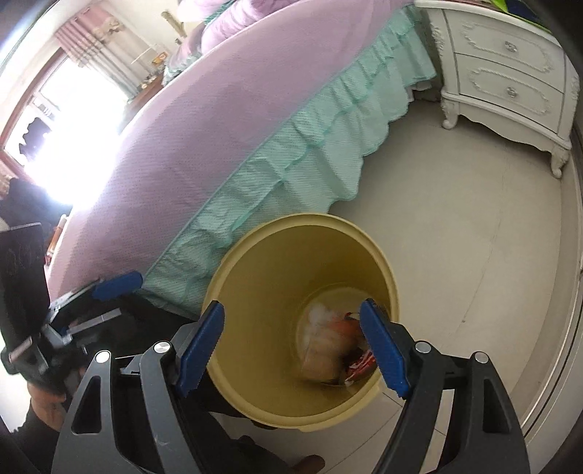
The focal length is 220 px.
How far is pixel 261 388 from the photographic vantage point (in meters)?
0.29

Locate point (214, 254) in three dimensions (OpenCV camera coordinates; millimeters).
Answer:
(-128, 16, 361)

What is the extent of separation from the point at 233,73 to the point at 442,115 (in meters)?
0.77

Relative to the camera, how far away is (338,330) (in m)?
0.40

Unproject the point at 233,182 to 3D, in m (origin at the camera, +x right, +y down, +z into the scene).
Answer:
(-0.086, -0.095, 0.321)

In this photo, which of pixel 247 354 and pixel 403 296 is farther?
pixel 403 296

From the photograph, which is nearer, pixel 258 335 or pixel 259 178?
pixel 259 178

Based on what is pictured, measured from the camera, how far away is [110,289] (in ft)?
0.55

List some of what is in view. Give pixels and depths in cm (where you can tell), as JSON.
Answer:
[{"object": "nightstand", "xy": [510, 72]}, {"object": "ruffle", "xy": [292, 164], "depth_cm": 36.7}, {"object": "bin", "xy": [255, 277], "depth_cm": 38.9}, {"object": "bed", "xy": [218, 109], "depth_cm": 25.0}, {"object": "bright window", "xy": [61, 109]}, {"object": "trash", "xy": [331, 345], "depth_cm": 40.2}]

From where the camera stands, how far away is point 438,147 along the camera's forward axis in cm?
54.8

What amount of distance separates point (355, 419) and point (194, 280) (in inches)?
17.75

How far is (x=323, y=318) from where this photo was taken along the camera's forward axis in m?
0.45

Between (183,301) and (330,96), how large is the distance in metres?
0.46

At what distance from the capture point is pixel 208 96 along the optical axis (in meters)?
0.23

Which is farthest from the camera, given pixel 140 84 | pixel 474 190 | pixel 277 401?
pixel 140 84

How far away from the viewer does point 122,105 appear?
1.60 meters

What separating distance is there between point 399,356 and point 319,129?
1.251 feet

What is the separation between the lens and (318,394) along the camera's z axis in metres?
0.33
